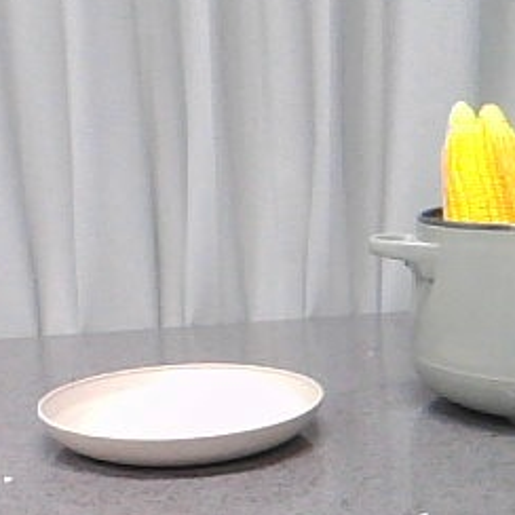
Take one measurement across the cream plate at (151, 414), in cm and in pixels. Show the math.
Actual span: about 19.1 cm
Opposite edges: (39, 414), (313, 414)
Span in pixels = 313 - 39 = 274 px
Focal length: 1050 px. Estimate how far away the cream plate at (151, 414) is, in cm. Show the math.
Distance = focal length * actual span / span in pixels = 1050 * 19.1 / 274 = 73.2 cm
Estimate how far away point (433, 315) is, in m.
0.715
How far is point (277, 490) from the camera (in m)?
0.610
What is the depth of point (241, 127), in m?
1.097
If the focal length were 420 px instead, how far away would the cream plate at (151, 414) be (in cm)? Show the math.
Distance = focal length * actual span / span in pixels = 420 * 19.1 / 274 = 29.3 cm
